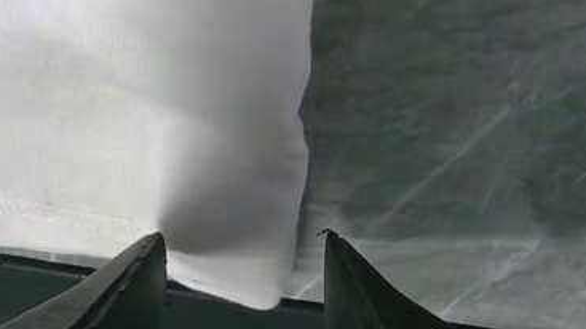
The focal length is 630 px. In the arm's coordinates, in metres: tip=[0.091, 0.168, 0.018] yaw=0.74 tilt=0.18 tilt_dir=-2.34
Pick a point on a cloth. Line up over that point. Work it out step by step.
Cloth: at (26, 7)
Going straight down, the gripper lands at: (246, 232)
Error right in the image ≈ -0.038 m
Error up in the image ≈ 0.061 m
Image right, in the arm's axes = (cos(yaw), sin(yaw)) = (cos(0.74), sin(0.74)) = (0.738, 0.674)
Image up, in the arm's axes = (-sin(yaw), cos(yaw)) = (-0.674, 0.738)
Move = error right * image right + error up * image up = -0.038 * (0.738, 0.674) + 0.061 * (-0.674, 0.738) = (-0.069, 0.019) m
Target = tip + move = (0.091, 0.168) + (-0.069, 0.019) = (0.022, 0.187) m
Distance to move = sqrt((-0.069)^2 + 0.019^2) = 0.072 m
Lined up before the move (within 0.02 m)? 0.072 >= 0.02, so no
